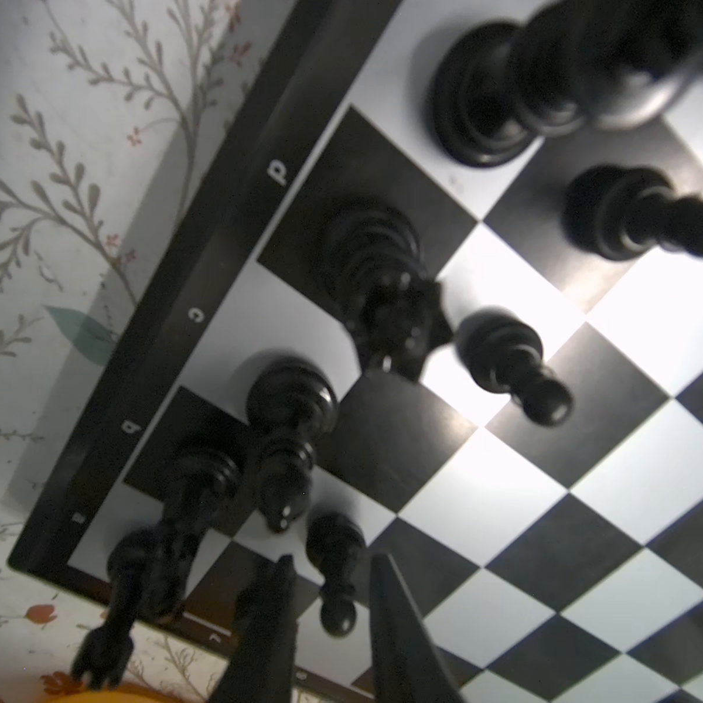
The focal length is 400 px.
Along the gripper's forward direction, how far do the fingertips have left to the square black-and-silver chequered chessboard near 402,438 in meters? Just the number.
0.015

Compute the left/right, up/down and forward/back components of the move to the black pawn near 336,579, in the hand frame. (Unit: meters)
0.002 to the right, 0.001 up, 0.000 back

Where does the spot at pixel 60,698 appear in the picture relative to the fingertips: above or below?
below

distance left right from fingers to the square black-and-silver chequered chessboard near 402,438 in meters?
0.018 to the right

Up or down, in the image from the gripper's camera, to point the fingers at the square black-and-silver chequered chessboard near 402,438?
up

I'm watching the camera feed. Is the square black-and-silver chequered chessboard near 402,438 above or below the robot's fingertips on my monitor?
above

